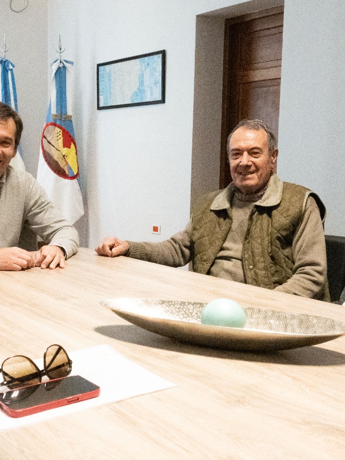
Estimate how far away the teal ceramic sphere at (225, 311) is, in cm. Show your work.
Opposite edges: (201, 312), (245, 316)
Physical size ~ 8.5 cm
Apparent size = sqrt((245 - 201)**2 + (316 - 312)**2) = 44 px
Focal length ~ 560 px
Distance from the camera = focal length * physical size / apparent size = 560 * 8.5 / 44 = 108.2 cm
